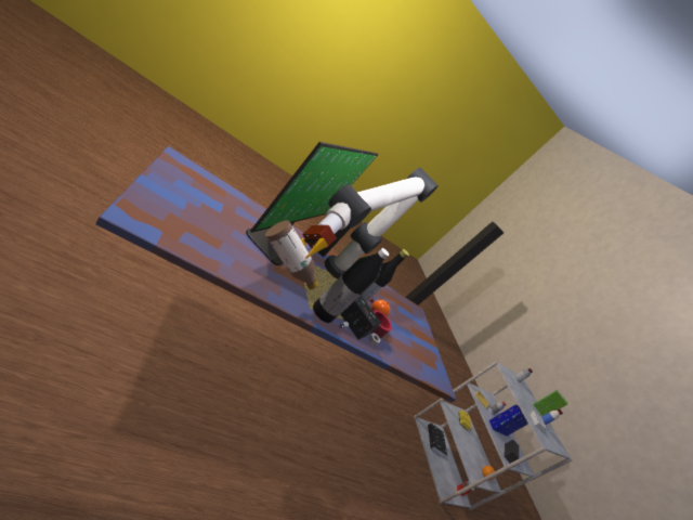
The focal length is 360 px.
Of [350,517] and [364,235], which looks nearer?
[364,235]

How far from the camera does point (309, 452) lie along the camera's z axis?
1848mm

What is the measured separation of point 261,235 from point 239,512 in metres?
1.103

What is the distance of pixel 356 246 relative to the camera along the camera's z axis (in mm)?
1419

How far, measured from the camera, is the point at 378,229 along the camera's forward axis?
1385mm

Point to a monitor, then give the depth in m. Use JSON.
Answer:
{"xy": [311, 190], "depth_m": 1.144}

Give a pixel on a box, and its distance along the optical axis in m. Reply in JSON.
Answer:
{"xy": [361, 317], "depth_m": 1.260}

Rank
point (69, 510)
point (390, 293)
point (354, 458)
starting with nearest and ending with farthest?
point (69, 510)
point (390, 293)
point (354, 458)

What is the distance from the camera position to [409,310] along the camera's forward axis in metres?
1.754

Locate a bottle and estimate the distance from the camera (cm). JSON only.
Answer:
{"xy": [292, 252], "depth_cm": 89.9}

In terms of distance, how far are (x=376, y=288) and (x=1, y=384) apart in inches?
51.46

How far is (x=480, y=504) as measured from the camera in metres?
2.342

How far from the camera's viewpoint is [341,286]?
1148 mm

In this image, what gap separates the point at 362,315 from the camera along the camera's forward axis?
4.126 ft

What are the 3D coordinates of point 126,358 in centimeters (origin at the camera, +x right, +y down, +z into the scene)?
(-94.2, 41.9, 155.5)

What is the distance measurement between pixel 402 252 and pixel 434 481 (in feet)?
5.945

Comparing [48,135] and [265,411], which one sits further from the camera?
[48,135]

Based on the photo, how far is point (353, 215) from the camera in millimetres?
1024

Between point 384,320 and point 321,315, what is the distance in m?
0.331

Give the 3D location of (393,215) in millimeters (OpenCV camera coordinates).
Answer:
(177, -169, 1365)
